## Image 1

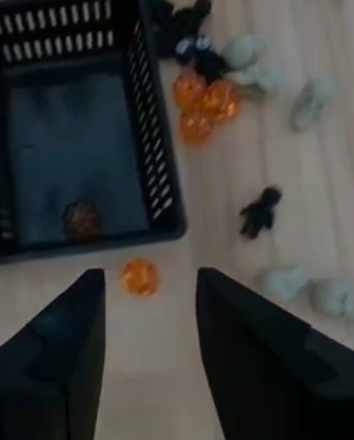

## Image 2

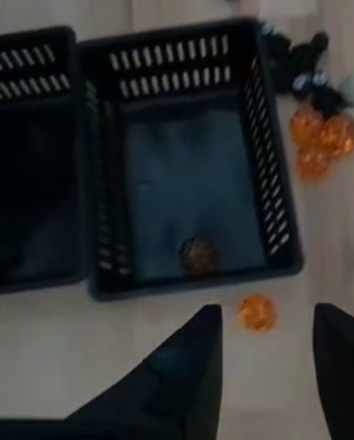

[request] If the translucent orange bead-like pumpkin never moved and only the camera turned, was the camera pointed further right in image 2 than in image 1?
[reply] no
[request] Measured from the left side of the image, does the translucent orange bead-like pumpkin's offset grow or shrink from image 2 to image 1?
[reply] shrink
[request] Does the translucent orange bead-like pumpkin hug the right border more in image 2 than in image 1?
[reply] yes
